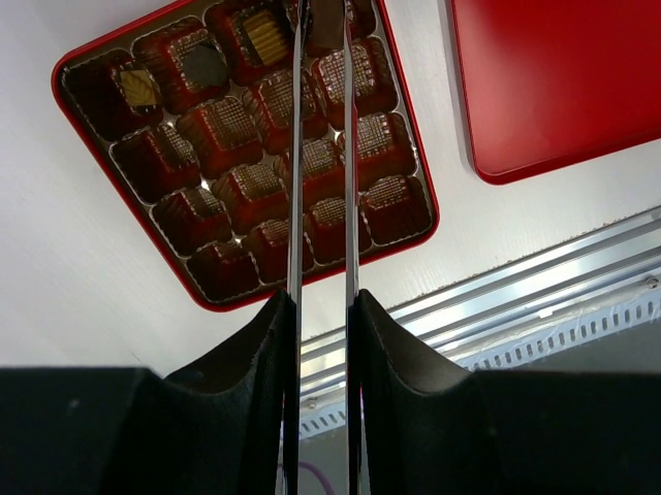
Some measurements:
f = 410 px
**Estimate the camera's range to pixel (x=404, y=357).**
85 mm

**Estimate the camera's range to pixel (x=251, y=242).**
281 mm

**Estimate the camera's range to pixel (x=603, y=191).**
328 mm

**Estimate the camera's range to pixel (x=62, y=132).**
280 mm

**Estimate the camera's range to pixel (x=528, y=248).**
352 mm

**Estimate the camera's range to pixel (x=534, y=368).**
427 mm

